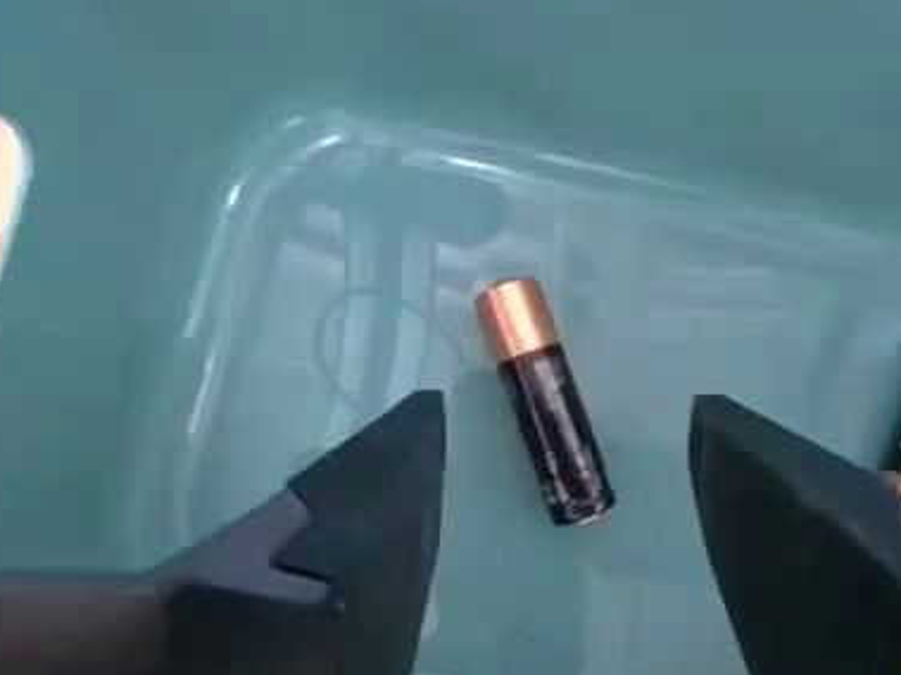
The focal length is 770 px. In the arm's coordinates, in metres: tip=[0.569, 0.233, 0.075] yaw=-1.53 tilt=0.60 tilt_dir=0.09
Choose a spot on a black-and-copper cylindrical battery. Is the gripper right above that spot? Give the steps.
Black-and-copper cylindrical battery: pixel (514, 317)
Going straight down, the gripper lands at: (565, 447)
Offset right in the picture ≈ -0.009 m
Offset up in the picture ≈ 0.024 m
Picture right, in the arm's axes = (cos(yaw), sin(yaw)) = (cos(-1.53), sin(-1.53)) = (0.041, -0.999)
Picture up, in the arm's axes = (-sin(yaw), cos(yaw)) = (0.999, 0.041)
Move = offset right · picture right + offset up · picture up = -0.009 · (0.041, -0.999) + 0.024 · (0.999, 0.041) = (0.024, 0.010) m
Goal = tip + move = (0.569, 0.233) + (0.024, 0.010) = (0.593, 0.243) m
Length of the move = √(0.024² + 0.010²) = 0.026 m
Lined up (within 0.02 m)? 0.026 ≥ 0.02, so no
